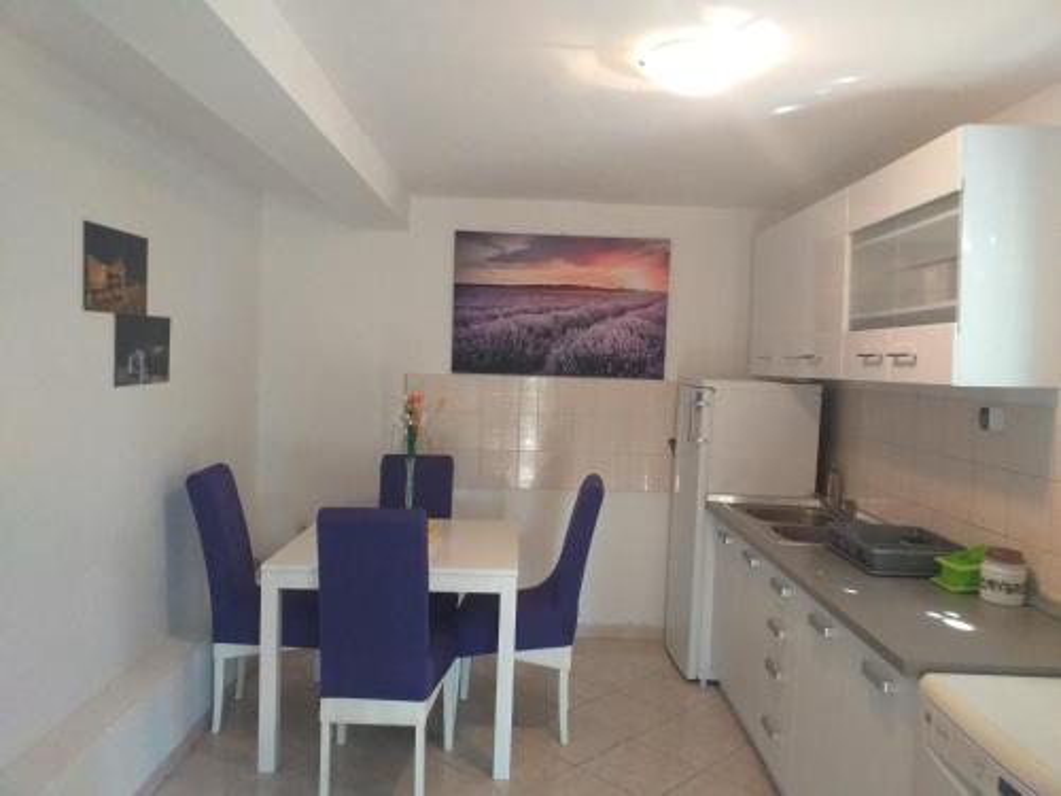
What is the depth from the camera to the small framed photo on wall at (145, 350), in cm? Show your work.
Edges: (140, 315), (140, 385)
Real span across the line of sight ≈ 24.6 cm
Span in pixels = 385 - 315 = 70 px
Focal length ≈ 750 px
Depth = focal length · real span / span in pixels = 750 · 24.6 / 70 = 263.6 cm
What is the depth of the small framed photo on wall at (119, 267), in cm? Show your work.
Edges: (115, 228), (115, 313)
Real span across the line of sight ≈ 27.8 cm
Span in pixels = 313 - 228 = 85 px
Depth = focal length · real span / span in pixels = 750 · 27.8 / 85 = 245.3 cm
